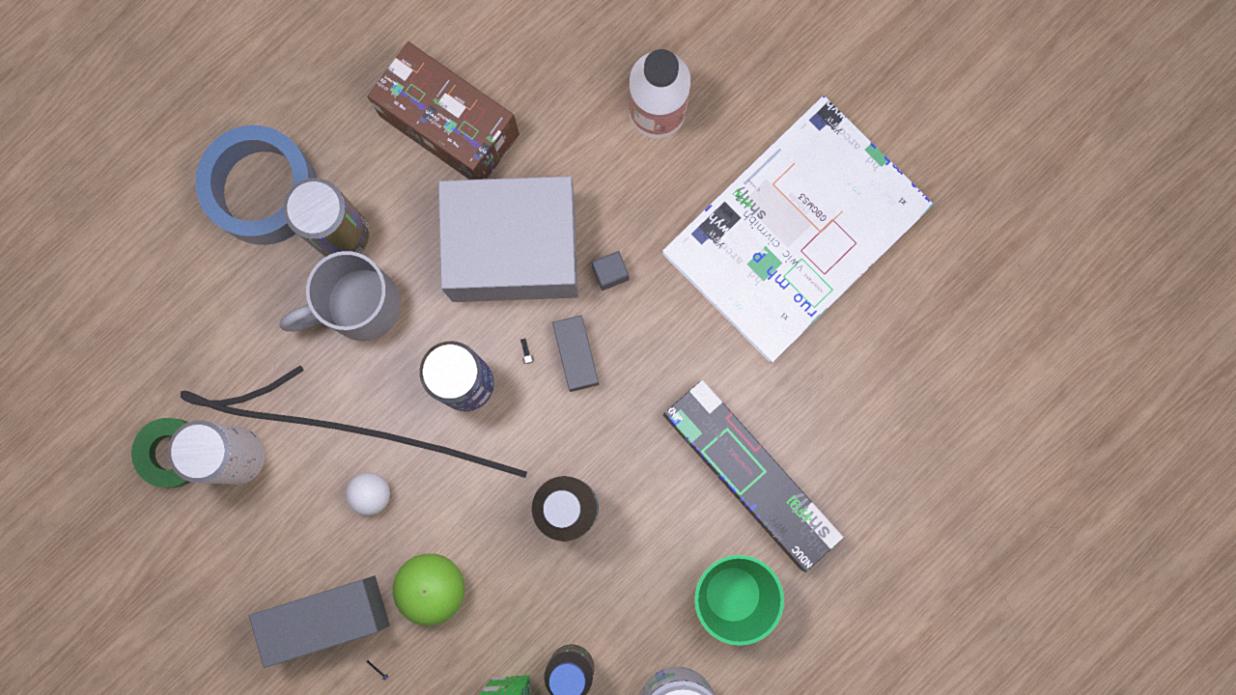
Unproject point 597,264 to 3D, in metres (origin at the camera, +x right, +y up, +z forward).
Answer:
(-0.019, 0.076, 1.385)

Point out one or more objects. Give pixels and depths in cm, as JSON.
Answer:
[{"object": "mug", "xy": [348, 298], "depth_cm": 141.3}]

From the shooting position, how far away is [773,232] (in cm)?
140.5

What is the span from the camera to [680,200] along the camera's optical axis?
1426 mm

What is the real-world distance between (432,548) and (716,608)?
26.9 centimetres

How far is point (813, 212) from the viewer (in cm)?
140.6

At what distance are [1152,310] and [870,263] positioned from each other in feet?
0.889

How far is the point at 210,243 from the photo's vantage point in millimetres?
1423

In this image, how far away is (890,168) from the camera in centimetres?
141.0

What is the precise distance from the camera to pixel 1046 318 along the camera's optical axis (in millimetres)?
1414

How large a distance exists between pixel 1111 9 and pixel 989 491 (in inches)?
18.85

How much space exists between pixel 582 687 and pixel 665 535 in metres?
0.183

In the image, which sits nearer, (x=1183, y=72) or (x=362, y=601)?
(x=362, y=601)

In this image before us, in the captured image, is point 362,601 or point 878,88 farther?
point 878,88

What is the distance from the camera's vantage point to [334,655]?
1.384m

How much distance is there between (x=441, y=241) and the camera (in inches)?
52.30

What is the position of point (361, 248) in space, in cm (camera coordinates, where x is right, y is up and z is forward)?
(-24.0, 9.3, 140.6)
